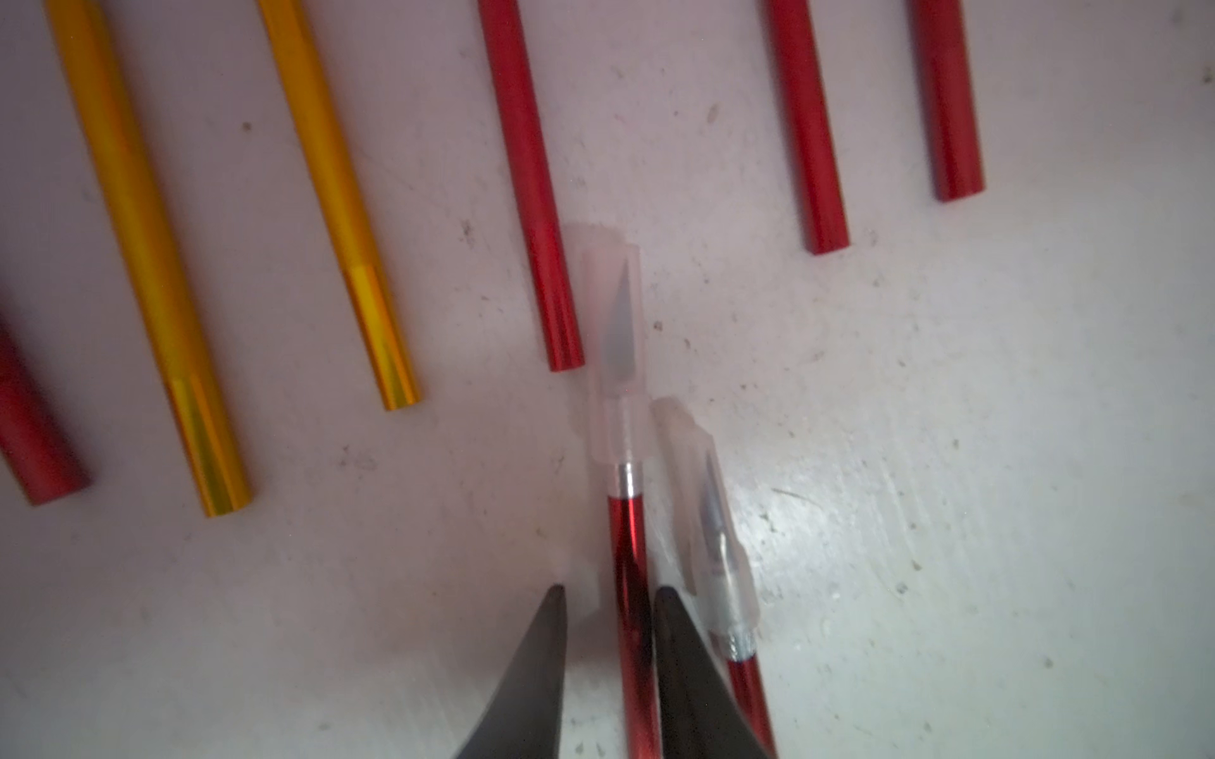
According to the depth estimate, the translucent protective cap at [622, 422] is 3.6 inches from the camera.
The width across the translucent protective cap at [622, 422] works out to 0.5 inches.
